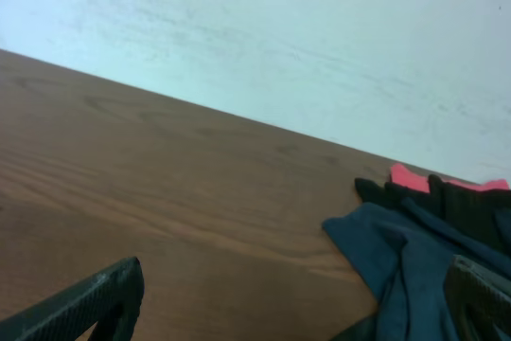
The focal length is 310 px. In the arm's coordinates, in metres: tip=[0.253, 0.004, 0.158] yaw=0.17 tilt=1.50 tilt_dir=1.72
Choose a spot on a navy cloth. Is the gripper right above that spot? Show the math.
Navy cloth: pixel (398, 247)
Going straight down, the gripper lands: below the image
Error right in the image ~ 0.155 m
Error up in the image ~ 0.192 m
Image right, in the arm's axes = (cos(yaw), sin(yaw)) = (cos(0.17), sin(0.17)) = (0.986, 0.169)
Image up, in the arm's axes = (-sin(yaw), cos(yaw)) = (-0.169, 0.986)
Move = error right * image right + error up * image up = 0.155 * (0.986, 0.169) + 0.192 * (-0.169, 0.986) = (0.120, 0.216) m
Target = tip + move = (0.253, 0.004) + (0.120, 0.216) = (0.373, 0.220) m
Distance to move = sqrt(0.120**2 + 0.216**2) = 0.247 m
Lined up (within 0.02 m)? 0.247 >= 0.02, so no
